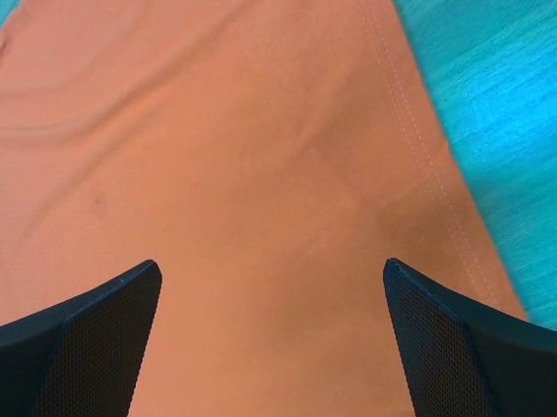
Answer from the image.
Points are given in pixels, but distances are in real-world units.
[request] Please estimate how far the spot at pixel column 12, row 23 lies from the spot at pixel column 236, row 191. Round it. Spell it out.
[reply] thirty centimetres
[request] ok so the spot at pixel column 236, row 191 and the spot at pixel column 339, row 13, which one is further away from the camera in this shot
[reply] the spot at pixel column 236, row 191
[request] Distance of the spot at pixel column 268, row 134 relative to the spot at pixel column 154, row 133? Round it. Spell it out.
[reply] ten centimetres
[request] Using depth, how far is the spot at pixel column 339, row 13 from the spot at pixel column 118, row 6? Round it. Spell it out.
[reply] nineteen centimetres
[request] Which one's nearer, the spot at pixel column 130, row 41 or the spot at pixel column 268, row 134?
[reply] the spot at pixel column 268, row 134
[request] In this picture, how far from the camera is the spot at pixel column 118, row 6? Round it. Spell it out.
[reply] thirty-one centimetres
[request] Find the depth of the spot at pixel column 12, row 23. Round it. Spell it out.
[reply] thirty-eight centimetres
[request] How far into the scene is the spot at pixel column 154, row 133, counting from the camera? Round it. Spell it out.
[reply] thirty centimetres
